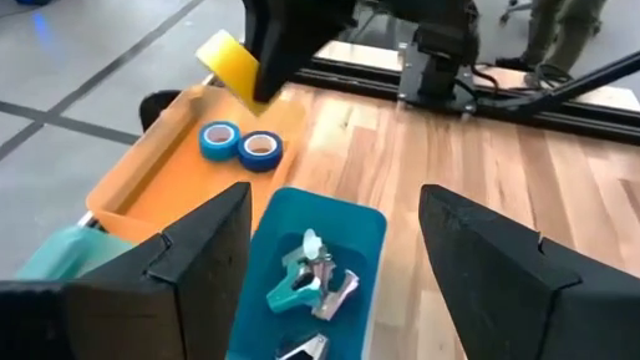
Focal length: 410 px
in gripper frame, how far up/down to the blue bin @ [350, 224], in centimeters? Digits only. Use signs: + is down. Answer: 19
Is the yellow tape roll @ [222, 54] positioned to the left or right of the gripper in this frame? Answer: left
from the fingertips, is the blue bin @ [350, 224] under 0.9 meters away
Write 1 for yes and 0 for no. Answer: 1
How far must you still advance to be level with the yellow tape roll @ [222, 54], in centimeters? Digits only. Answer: 16
